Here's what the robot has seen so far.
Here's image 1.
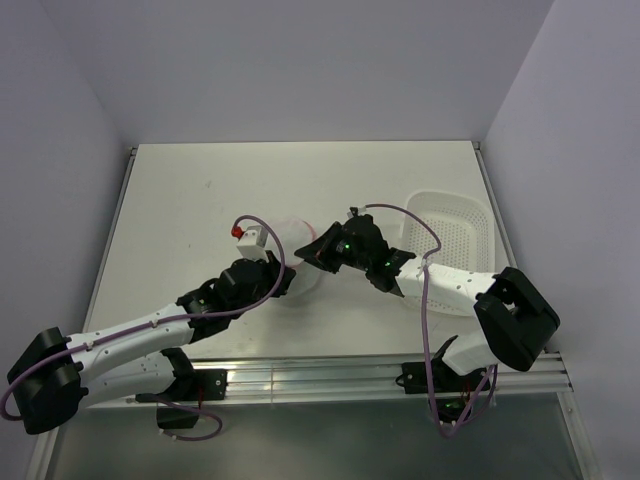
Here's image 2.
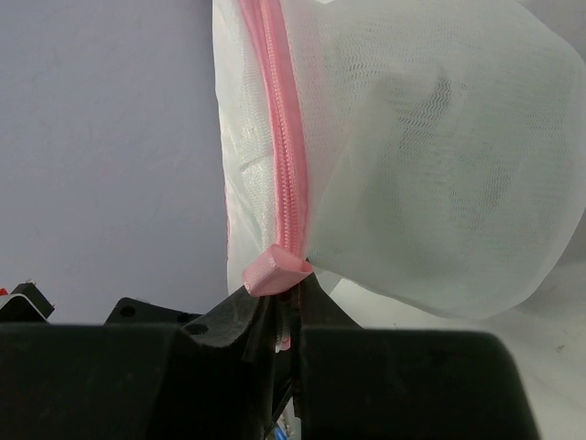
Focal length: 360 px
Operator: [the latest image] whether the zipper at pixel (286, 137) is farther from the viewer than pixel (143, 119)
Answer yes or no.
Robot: No.
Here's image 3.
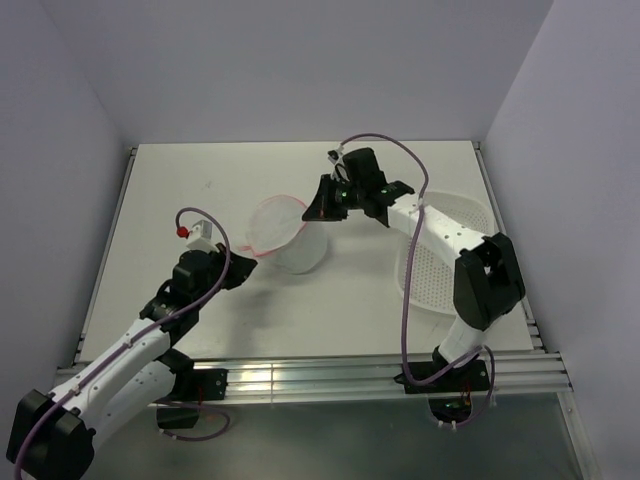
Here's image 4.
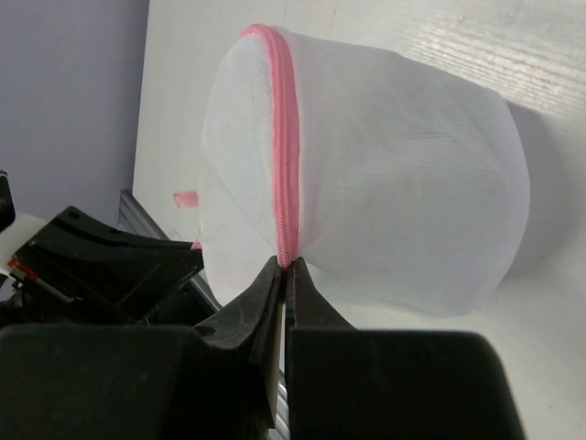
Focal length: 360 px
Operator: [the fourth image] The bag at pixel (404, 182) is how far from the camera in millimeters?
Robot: 174 mm.
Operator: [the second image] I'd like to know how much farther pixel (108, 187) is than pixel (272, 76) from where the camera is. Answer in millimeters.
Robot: 511 mm.
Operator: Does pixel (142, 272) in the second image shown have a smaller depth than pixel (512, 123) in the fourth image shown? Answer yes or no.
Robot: No.
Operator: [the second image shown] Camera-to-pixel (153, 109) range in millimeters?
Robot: 622 mm.
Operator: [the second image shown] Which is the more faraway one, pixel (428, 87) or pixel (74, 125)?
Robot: Pixel (74, 125).
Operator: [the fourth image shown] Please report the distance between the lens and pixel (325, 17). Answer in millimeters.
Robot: 323 mm.
